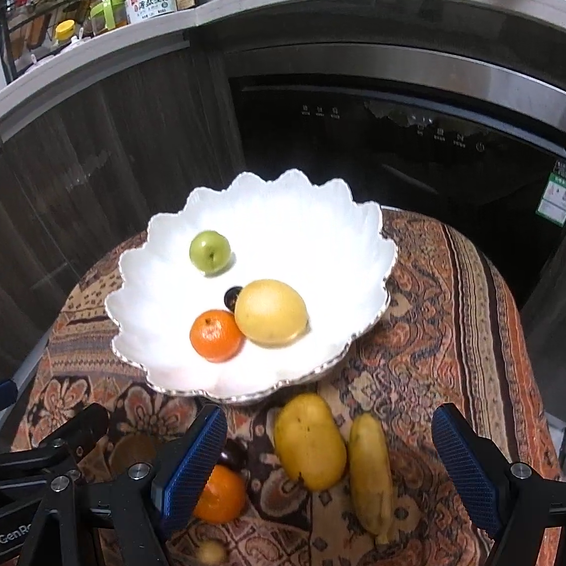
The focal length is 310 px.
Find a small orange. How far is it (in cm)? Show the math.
Position in the image: (217, 338)
Endpoints: (203, 312), (227, 359)
Size in pixels = √((227 − 203)² + (359 − 312)²) = 53 px
Real size ≈ 4.6 cm
Depth = focal length × real size ÷ size in pixels = 310 × 4.6 ÷ 53 = 26.9 cm
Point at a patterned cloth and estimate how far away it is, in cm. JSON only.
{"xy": [303, 564], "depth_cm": 17.3}
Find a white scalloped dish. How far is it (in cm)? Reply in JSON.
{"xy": [289, 230], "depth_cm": 34.5}
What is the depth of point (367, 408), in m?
0.244
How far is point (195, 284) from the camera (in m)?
0.323
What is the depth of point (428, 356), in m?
0.267
